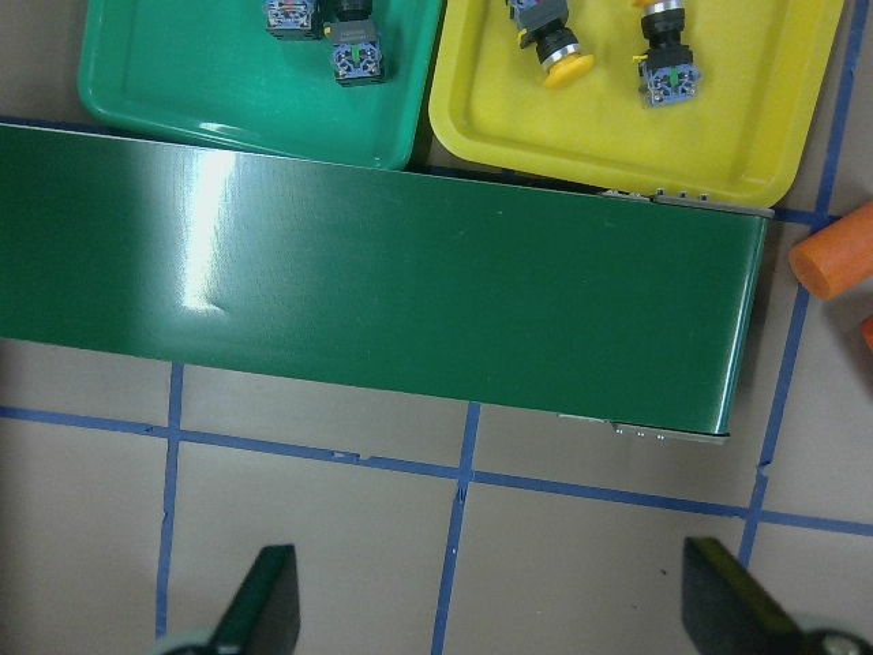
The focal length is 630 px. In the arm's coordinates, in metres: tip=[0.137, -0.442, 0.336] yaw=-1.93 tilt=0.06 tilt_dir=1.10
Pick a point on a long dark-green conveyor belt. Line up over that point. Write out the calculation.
Long dark-green conveyor belt: pixel (568, 303)
Where the gripper would land: (480, 369)
Offset right in the picture ≈ 0.059 m
Offset up in the picture ≈ 0.045 m
Picture right, in the arm's axes = (cos(yaw), sin(yaw)) = (cos(-1.93), sin(-1.93)) = (-0.352, -0.936)
Picture up, in the arm's axes = (-sin(yaw), cos(yaw)) = (0.936, -0.352)
Move = offset right × picture right + offset up × picture up = 0.059 × (-0.352, -0.936) + 0.045 × (0.936, -0.352) = (0.021, -0.071) m
Target = tip + move = (0.137, -0.442) + (0.021, -0.071) = (0.158, -0.513) m
Length of the move = √(0.021² + (-0.071)²) = 0.074 m
Already lined up (within 0.02 m)? 0.074 ≥ 0.02, so no
